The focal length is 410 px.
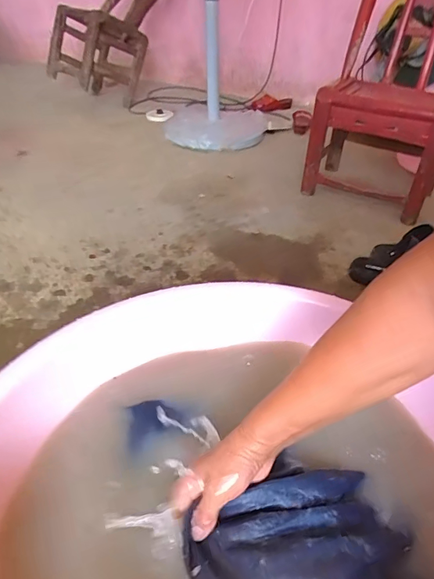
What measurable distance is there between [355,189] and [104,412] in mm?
1022

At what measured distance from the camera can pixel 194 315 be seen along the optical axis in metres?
0.608

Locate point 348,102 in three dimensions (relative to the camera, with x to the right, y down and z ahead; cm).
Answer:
(37.3, -51.7, 117.4)

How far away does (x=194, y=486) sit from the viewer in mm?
426

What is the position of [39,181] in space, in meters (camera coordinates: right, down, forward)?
(-0.540, -0.323, 1.357)

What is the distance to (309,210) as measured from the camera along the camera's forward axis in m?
1.286

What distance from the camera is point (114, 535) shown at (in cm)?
41.7

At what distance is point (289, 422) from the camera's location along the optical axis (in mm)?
396

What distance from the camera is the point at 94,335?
560 mm

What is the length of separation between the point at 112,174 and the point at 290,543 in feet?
4.303

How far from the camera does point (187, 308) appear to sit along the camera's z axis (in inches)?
23.79

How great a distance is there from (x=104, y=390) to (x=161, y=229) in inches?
27.04

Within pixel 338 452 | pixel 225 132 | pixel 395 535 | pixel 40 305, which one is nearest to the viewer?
pixel 395 535

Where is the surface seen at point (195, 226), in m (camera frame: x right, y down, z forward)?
(-0.055, -0.171, 1.186)

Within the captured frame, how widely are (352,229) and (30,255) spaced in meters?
0.861

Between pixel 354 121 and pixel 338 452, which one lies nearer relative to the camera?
pixel 338 452

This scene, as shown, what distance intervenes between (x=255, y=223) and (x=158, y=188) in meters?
0.432

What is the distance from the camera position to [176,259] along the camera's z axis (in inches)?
41.43

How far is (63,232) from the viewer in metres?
1.157

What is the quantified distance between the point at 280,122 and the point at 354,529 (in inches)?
68.86

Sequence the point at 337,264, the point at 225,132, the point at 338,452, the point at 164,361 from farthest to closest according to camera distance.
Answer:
the point at 225,132 → the point at 337,264 → the point at 164,361 → the point at 338,452

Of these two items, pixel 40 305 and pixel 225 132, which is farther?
pixel 225 132

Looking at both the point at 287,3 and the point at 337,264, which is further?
the point at 287,3
